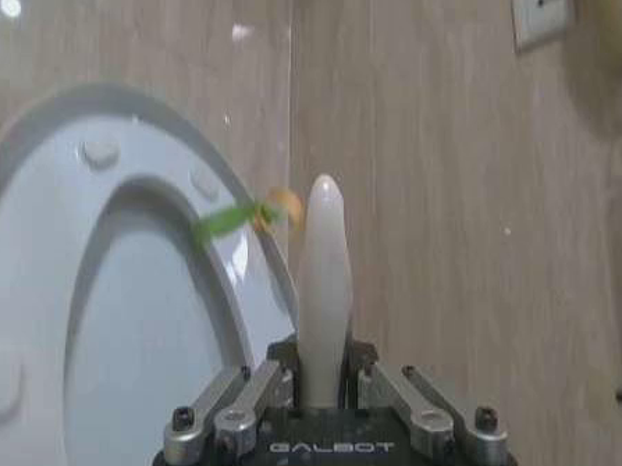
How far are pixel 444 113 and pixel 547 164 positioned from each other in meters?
0.209

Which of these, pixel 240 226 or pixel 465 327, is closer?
pixel 240 226

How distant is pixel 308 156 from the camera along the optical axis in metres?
1.116

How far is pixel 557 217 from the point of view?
69.1cm

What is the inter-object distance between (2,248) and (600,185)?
0.743m

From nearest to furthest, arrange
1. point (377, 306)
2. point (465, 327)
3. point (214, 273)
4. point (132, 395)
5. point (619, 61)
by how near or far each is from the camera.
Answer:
point (132, 395), point (214, 273), point (619, 61), point (465, 327), point (377, 306)

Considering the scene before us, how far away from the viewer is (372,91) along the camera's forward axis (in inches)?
39.24

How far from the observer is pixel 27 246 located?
1.349ft

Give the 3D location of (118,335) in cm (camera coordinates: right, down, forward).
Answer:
(-21.0, 8.4, 48.7)

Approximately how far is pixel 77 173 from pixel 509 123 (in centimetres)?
65.9

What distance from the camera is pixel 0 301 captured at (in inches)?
14.55

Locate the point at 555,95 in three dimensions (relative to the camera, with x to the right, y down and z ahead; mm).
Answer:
(386, -164, 712)

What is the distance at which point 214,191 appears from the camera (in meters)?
0.606

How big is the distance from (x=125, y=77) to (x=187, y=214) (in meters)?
0.416

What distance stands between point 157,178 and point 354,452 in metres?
0.492

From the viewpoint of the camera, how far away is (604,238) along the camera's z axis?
64.1 cm

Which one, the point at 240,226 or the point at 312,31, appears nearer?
the point at 240,226

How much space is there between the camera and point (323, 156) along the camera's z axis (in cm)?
107.5

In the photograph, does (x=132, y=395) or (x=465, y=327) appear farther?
(x=465, y=327)

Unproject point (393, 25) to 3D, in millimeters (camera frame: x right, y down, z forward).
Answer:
(177, -339, 974)

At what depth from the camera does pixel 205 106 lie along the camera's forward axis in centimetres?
100.5

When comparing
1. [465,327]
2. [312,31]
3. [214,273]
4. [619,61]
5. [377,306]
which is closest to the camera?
[214,273]

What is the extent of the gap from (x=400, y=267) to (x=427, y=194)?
11.9 cm
